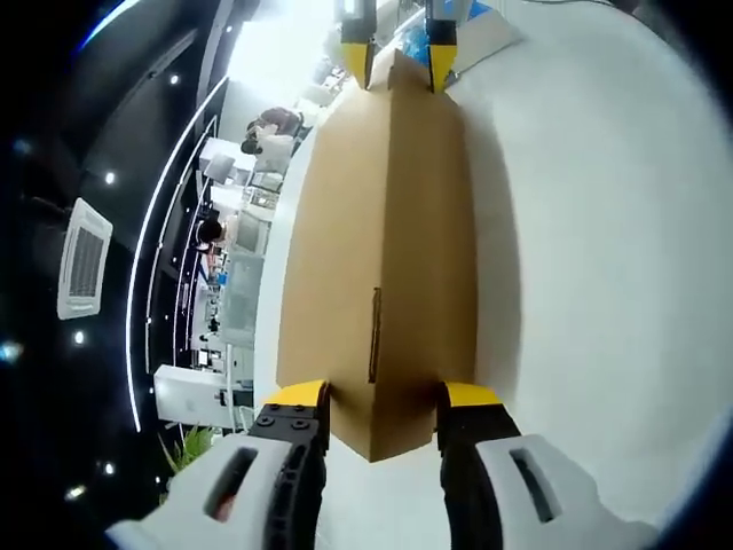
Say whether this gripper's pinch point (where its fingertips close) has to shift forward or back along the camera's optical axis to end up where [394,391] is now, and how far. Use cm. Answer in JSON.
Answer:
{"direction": "back", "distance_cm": 2.4}

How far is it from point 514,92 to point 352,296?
0.235 metres

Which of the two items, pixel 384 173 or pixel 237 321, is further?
pixel 237 321

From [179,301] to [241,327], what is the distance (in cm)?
519.9

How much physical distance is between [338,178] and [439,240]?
83mm

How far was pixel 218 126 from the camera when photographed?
12.561 feet

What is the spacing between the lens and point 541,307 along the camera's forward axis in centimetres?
12.6

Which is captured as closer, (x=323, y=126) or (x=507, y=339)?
(x=507, y=339)

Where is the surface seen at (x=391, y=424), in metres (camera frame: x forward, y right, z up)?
(0.097, 0.005, -0.067)

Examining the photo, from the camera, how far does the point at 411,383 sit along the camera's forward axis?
0.106 metres

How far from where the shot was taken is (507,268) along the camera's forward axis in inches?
5.94

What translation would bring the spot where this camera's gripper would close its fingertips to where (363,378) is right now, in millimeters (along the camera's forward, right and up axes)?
(-22, -5, 5)

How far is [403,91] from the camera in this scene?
137 millimetres

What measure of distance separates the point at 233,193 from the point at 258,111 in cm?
179.5

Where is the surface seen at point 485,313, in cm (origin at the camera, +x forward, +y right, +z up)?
(16.0, 7.5, -2.5)

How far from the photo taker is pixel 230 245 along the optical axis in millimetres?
1988

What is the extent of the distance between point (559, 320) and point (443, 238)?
8.9 centimetres

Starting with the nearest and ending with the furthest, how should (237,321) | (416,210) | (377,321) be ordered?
(377,321) < (416,210) < (237,321)

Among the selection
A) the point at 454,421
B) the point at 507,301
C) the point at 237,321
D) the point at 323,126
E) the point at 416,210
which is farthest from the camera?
the point at 237,321

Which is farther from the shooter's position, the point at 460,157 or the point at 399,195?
the point at 460,157

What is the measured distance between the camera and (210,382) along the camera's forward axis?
372.3 centimetres

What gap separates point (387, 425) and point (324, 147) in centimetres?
22.2

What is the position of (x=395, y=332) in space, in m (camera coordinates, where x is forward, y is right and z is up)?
(0.105, 0.007, -0.024)

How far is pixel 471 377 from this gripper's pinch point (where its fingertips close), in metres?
0.068

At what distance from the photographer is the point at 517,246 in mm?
147

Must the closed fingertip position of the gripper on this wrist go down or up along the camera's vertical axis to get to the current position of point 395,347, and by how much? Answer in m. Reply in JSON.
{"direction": "up", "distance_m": 0.020}

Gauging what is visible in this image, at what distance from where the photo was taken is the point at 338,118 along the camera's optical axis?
0.638 feet
